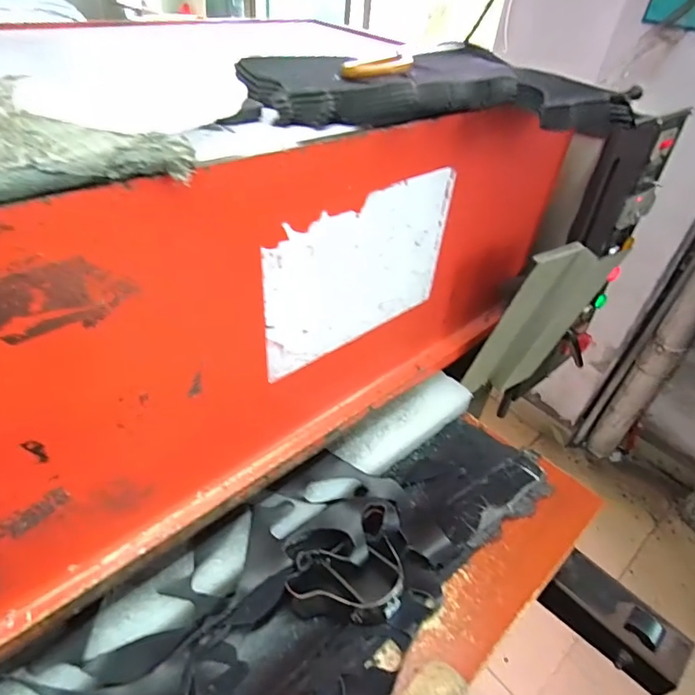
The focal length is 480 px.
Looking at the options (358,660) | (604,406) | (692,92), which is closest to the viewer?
(358,660)

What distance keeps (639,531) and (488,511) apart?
1.54 m

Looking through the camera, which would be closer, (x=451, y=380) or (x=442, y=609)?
(x=442, y=609)

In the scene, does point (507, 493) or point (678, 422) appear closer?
point (507, 493)

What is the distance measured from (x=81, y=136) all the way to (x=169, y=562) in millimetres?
399

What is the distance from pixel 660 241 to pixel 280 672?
1535 millimetres

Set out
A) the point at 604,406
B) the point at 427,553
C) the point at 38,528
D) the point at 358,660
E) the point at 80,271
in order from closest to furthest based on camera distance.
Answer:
1. the point at 80,271
2. the point at 38,528
3. the point at 358,660
4. the point at 427,553
5. the point at 604,406

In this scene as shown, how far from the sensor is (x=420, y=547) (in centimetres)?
53.5

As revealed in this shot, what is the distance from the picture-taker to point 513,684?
4.409ft

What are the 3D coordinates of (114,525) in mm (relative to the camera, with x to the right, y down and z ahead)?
(-208, 158, 431)

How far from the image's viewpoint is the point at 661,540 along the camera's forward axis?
5.537ft

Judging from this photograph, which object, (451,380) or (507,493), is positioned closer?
(507,493)

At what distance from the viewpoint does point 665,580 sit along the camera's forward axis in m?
1.63

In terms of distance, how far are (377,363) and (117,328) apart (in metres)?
0.34

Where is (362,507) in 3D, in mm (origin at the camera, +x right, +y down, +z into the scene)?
(16, 176, 531)

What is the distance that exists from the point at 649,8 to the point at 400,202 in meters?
1.15

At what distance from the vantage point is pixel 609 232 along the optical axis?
77.7 centimetres

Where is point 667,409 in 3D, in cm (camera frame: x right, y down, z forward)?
(126.2, 24.3, 190.7)

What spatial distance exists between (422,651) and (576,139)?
2.319 feet

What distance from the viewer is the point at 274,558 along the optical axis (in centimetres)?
50.1

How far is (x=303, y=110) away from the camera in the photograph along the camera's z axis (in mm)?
383

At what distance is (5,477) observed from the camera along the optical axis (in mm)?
333

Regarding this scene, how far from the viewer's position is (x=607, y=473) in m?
1.98
